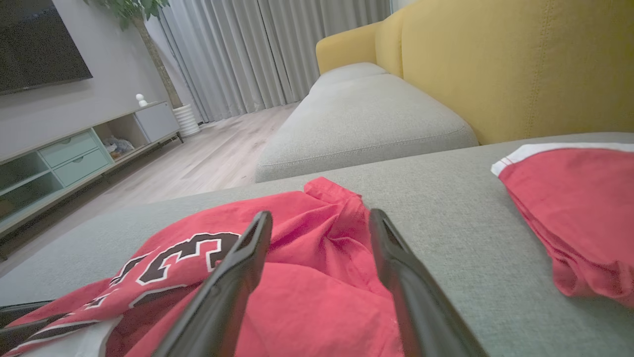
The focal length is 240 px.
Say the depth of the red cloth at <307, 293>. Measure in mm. around 163 millimetres
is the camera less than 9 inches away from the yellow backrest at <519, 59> no
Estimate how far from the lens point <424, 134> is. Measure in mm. around 570 millimetres
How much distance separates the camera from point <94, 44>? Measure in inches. around 90.7 inches
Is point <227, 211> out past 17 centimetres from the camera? yes
